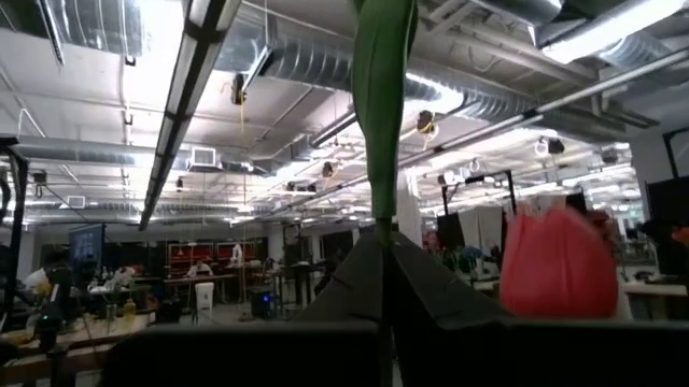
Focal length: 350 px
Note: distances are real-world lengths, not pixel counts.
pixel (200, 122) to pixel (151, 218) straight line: 2.05 m
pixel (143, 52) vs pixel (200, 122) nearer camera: Pixel (143, 52)
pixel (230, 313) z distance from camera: 5.42 m
